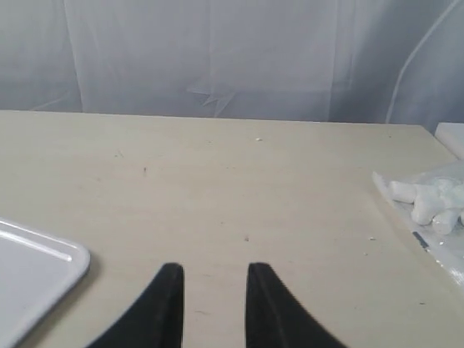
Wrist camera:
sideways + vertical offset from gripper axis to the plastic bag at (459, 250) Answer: right 239 millimetres, down 132 millimetres
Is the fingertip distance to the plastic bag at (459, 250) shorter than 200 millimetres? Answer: no
